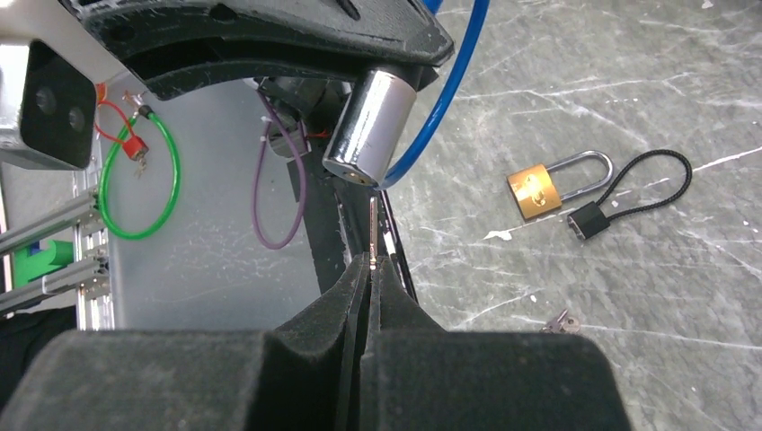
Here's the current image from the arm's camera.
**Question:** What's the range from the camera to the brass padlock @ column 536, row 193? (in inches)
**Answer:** approx. 18.0 inches

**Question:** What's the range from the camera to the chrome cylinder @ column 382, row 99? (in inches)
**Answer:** approx. 5.7 inches

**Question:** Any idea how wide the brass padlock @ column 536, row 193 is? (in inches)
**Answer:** approx. 1.9 inches

